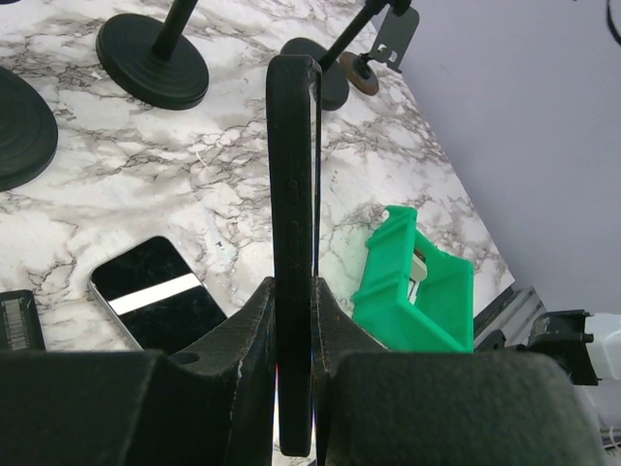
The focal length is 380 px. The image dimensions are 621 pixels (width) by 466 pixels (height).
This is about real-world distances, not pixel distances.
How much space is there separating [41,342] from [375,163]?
49.0cm

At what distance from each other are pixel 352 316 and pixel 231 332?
1.160 feet

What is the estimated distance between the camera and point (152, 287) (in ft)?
0.968

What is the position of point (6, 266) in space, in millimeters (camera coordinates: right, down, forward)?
(-205, 19, 251)

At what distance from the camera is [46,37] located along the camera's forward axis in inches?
13.32

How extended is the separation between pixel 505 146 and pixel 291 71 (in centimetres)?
76.5

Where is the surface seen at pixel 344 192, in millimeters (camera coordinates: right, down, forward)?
(42, -61, 519)

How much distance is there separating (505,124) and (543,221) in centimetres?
20.2

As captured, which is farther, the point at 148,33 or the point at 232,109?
the point at 232,109

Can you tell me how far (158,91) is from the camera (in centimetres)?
37.5

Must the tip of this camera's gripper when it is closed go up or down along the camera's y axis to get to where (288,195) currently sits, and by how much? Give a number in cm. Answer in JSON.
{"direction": "up", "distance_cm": 3.0}

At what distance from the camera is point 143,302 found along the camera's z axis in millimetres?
286

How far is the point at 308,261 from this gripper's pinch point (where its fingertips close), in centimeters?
3.9

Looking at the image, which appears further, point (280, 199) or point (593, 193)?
point (593, 193)

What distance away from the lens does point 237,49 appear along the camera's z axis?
0.504 meters

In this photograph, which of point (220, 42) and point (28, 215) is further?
point (220, 42)

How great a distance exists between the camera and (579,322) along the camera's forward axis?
1.461 feet

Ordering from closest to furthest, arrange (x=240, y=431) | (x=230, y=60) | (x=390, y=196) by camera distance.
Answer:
(x=240, y=431), (x=230, y=60), (x=390, y=196)

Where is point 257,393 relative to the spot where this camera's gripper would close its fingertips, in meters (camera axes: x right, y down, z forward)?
(-0.006, 0.016, -0.064)

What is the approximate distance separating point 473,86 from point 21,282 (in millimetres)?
801

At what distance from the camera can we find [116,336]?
0.274 metres

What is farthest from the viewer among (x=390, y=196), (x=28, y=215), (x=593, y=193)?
(x=593, y=193)

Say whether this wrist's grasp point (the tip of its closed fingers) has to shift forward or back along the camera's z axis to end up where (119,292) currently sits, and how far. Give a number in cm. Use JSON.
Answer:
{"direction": "forward", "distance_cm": 13.0}

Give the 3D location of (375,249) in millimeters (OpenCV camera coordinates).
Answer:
(78, 16, 485)

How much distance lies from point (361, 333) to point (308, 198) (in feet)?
0.129

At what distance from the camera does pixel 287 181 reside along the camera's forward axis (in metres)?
0.104

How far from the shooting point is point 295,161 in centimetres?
10.2
